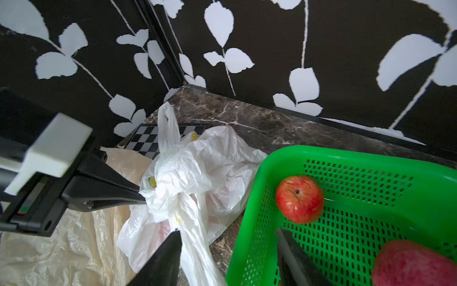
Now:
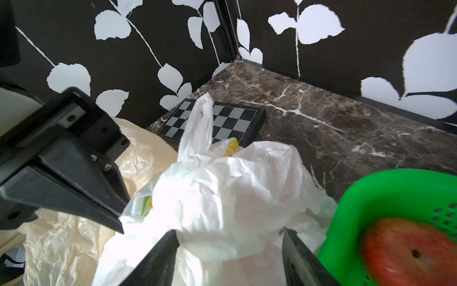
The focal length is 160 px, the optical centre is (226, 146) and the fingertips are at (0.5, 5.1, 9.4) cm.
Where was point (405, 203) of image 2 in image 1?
[292, 166]
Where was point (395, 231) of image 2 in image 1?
[288, 182]
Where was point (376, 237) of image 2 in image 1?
[279, 189]
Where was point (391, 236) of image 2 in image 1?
[286, 185]
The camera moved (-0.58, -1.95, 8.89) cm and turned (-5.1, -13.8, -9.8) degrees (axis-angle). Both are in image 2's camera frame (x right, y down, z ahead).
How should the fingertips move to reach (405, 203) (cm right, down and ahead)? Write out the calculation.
In image 1: (292, 166)
Lens distortion: small
Without the rotation = (292, 166) rotated by (5.1, 13.8, 9.8) degrees = (338, 169)
Shift in x = 338 - 405 = -67 px
Pixels from centre = 338 - 226 = 112 px
Depth = (focal length × move right - pixels from centre × move ahead) / shift = (160 × (-0.58) - 112 × 8.89) / (-67) = (-92.8 - 995.68) / (-67) = -1088.48 / (-67) = 16.2 cm
Right of the camera ≈ 18.3 cm
Down from the camera ≈ 5.4 cm
Offset = (right, down, depth) - fingertips = (18.3, 5.4, 16.2) - (0.5, 5.1, 9.4) = (17.8, 0.3, 6.8) cm
Would closing now pinch that exact spot? no
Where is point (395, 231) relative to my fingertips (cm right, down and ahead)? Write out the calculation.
In image 1: (288, 182)
Lens distortion: small
Without the rotation = (288, 182) rotated by (5.1, 13.8, 9.8) degrees = (329, 186)
Shift in x = 329 - 395 = -66 px
Pixels from centre = 329 - 226 = 103 px
Depth = (focal length × move right - pixels from centre × move ahead) / shift = (160 × (-0.58) - 103 × 8.89) / (-66) = (-92.8 - 915.67) / (-66) = -1008.47 / (-66) = 15.3 cm
Right of the camera ≈ 16.3 cm
Down from the camera ≈ 7.6 cm
Offset = (right, down, depth) - fingertips = (16.3, 7.6, 15.3) - (0.5, 5.1, 9.4) = (15.8, 2.5, 5.9) cm
Would closing now pinch that exact spot? no
